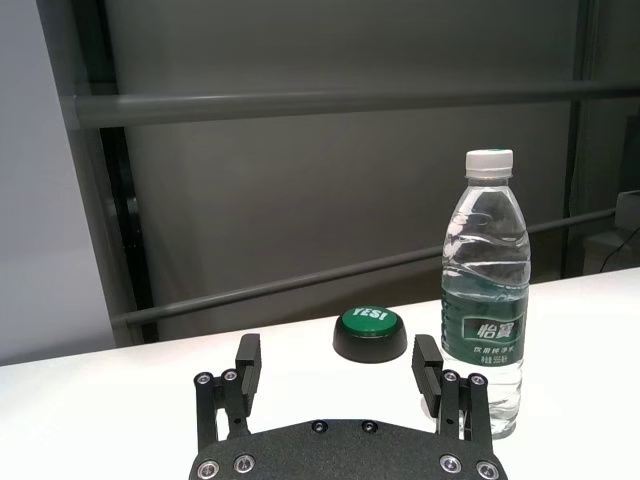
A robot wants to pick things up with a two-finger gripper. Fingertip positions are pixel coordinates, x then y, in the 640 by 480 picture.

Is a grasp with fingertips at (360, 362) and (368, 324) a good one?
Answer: Yes

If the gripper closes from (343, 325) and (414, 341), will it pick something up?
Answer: Yes

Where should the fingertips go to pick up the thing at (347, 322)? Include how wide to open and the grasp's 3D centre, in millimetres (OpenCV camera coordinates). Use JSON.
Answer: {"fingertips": [[331, 333], [408, 332]], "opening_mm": 90, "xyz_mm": [62, 110, 464]}

